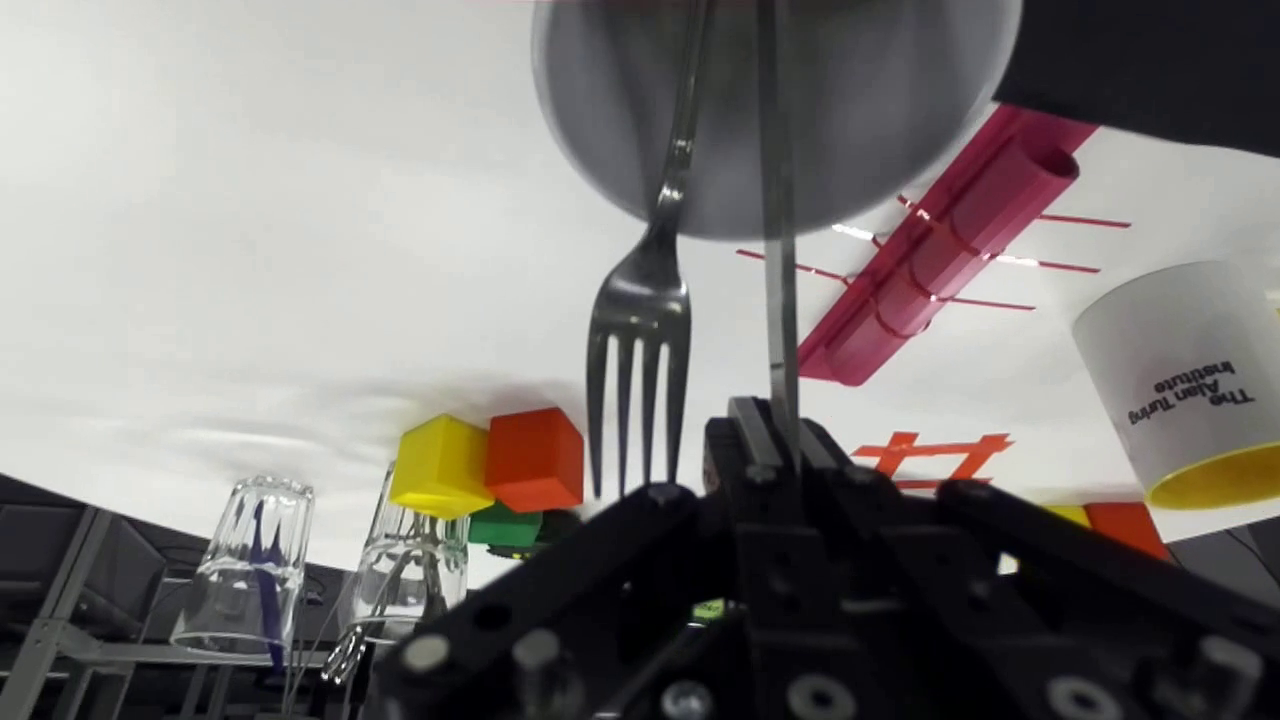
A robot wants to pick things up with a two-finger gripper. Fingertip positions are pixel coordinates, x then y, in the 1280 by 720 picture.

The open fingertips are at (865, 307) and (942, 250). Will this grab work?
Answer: No

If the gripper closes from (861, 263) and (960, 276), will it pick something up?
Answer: Yes

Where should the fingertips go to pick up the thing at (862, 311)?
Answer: [[844, 267], [959, 301]]

